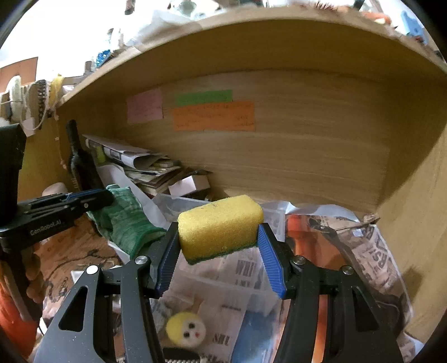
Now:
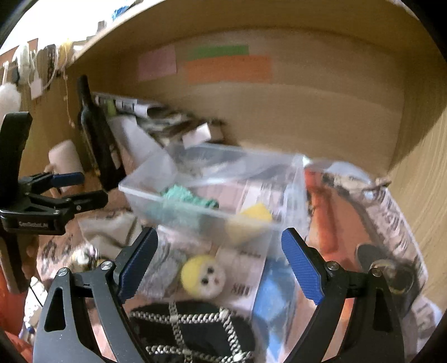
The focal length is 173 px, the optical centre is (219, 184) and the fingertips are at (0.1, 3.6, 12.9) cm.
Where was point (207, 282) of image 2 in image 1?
[189, 336]
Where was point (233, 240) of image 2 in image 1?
[215, 295]
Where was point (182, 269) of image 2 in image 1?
[168, 322]
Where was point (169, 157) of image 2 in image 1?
[156, 206]
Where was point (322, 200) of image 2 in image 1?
[307, 246]
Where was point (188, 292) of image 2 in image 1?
[173, 342]
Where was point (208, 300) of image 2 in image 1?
[190, 349]
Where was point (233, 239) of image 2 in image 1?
[215, 294]
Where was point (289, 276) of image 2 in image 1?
[268, 327]
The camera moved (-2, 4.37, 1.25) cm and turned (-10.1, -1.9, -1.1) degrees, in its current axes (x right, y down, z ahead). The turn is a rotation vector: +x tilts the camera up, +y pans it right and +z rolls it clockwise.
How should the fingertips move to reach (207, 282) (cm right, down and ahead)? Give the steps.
In image 1: (189, 336)
Lens distortion: too large to triangulate
Estimated depth ≈ 14.9 cm
Right of the camera ≈ -1.1 cm
Down from the camera ≈ 9.6 cm
Offset = (right, down, depth) - fingertips = (-1.1, 9.6, 14.9) - (0.1, 3.6, 12.9) = (-1.2, 6.0, 2.0) cm
Would closing now pinch that exact spot? no
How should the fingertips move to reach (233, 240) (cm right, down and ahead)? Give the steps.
In image 1: (215, 295)
Lens distortion: too large to triangulate
Estimated depth ≈ 20.5 cm
Right of the camera ≈ 1.8 cm
Down from the camera ≈ 6.9 cm
Offset = (right, down, depth) - fingertips = (1.8, 6.9, 20.5) - (0.1, 3.6, 12.9) = (1.7, 3.3, 7.6) cm
Would closing now pinch that exact spot? no
